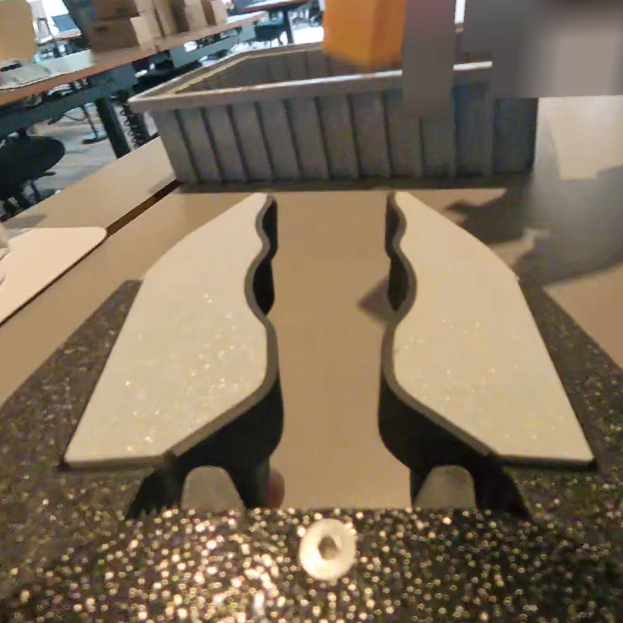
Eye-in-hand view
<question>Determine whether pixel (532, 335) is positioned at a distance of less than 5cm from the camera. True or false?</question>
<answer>false</answer>
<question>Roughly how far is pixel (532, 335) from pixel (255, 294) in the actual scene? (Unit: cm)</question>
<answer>~5cm</answer>
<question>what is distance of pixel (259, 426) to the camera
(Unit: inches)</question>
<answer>~3in</answer>
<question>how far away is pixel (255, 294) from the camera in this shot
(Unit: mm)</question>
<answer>~94mm</answer>
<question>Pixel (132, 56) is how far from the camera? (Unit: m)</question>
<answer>~1.91m</answer>
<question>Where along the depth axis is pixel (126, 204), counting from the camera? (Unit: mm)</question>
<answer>~507mm</answer>
